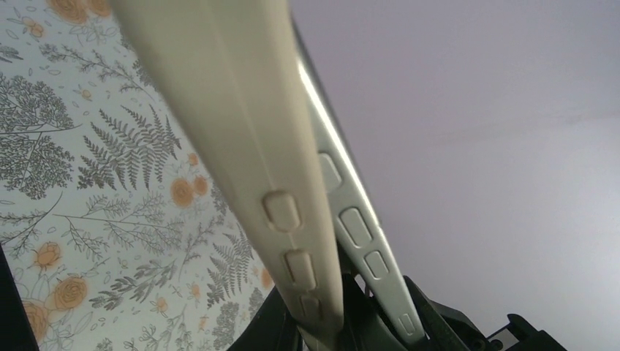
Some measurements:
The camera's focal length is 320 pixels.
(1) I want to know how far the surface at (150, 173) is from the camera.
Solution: around 385 millimeters
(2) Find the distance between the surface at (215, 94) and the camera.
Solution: around 39 millimeters
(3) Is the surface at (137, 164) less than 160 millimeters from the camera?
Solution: no
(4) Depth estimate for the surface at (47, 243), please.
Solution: around 268 millimeters
